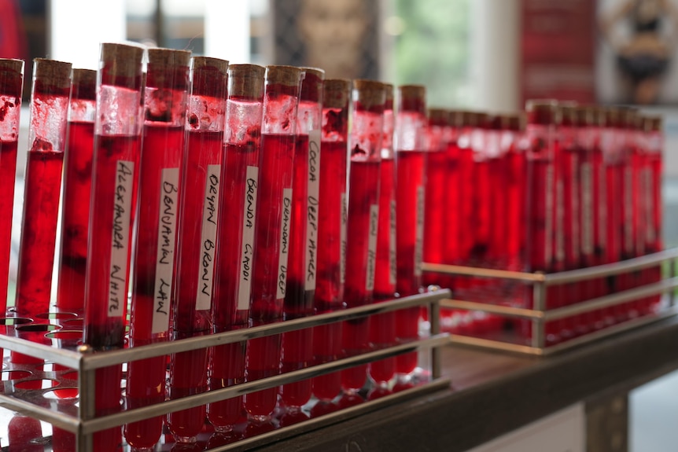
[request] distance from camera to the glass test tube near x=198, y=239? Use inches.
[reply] 22.8 in.
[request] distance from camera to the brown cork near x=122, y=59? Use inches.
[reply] 21.5 in.
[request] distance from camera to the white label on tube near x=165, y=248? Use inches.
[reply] 22.1 in.
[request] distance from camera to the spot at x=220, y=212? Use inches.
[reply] 23.6 in.
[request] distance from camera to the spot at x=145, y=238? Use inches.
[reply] 22.0 in.
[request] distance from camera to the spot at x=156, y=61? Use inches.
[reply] 21.9 in.
